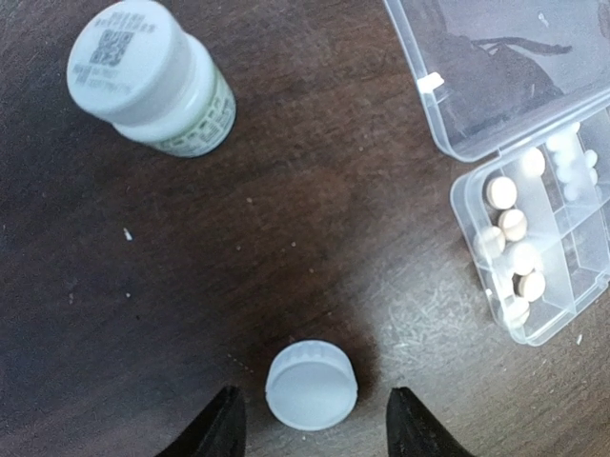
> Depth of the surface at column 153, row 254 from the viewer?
10.0cm
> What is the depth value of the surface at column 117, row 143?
9.6cm
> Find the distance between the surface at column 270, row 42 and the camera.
9.5cm
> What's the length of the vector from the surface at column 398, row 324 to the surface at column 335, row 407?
3.5cm
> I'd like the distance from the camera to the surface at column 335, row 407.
9.4cm
